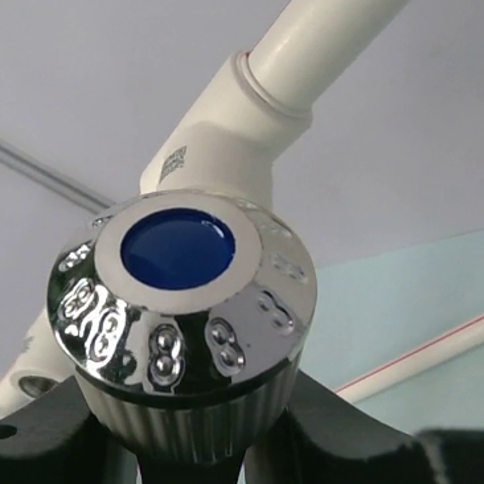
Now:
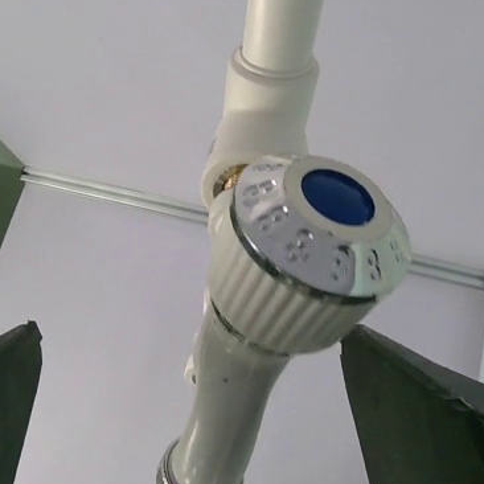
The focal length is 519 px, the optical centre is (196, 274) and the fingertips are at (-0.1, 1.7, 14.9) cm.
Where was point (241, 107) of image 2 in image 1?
[225, 124]
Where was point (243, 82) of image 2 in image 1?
[240, 97]
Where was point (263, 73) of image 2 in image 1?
[268, 99]
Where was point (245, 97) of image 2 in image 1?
[234, 114]
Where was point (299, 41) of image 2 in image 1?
[324, 83]
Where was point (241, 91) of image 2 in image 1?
[231, 105]
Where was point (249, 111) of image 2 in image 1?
[234, 134]
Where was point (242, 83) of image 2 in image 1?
[237, 97]
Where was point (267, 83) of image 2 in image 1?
[267, 112]
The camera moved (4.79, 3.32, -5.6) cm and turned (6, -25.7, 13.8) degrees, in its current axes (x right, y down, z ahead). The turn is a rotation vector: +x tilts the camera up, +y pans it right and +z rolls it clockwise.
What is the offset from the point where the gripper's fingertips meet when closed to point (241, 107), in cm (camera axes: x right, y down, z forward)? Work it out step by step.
Match in image 1: (225, 124)
Lens distortion: small
Corrected for the turn = (225, 124) rotated by (-6, 25.7, -13.8) degrees = (439, 135)
Disparity in x = 439 − 241 = 198 px
Pixels from centre = 439 − 196 = 243 px
Depth = (focal length × move right − pixels from centre × move ahead) ÷ disparity = (519 × 4.79 − 243 × (-5.6)) ÷ 198 = (2486.01 − (-1360.8)) ÷ 198 = 3846.81 ÷ 198 = 19.4 cm
Right of the camera = (x − centre x) × depth ÷ focal length = (241 − 196) × 19.4 ÷ 519 = 1.7 cm
Down from the camera = (y − centre y) × depth ÷ focal length = (107 − 274) × 19.4 ÷ 519 = -6.2 cm
Offset = (right, down, depth) − fingertips = (1.7, -6.2, 19.4) − (-0.1, 1.7, 14.9) = (1.8, -7.9, 4.5) cm
Between the fingers? no
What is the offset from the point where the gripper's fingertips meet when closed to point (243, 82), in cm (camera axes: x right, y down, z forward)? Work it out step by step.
Match in image 1: (240, 97)
Lens distortion: small
Corrected for the turn = (240, 97) rotated by (-6, 25.7, -13.8) degrees = (449, 101)
Disparity in x = 449 − 243 = 206 px
Pixels from centre = 449 − 196 = 253 px
Depth = (focal length × move right − pixels from centre × move ahead) ÷ disparity = (519 × 4.79 − 253 × (-5.6)) ÷ 206 = (2486.01 − (-1416.8)) ÷ 206 = 3902.81 ÷ 206 = 18.9 cm
Right of the camera = (x − centre x) × depth ÷ focal length = (243 − 196) × 18.9 ÷ 519 = 1.7 cm
Down from the camera = (y − centre y) × depth ÷ focal length = (82 − 274) × 18.9 ÷ 519 = -7.0 cm
Offset = (right, down, depth) − fingertips = (1.7, -7.0, 18.9) − (-0.1, 1.7, 14.9) = (1.8, -8.7, 4.0) cm
Between the fingers? no
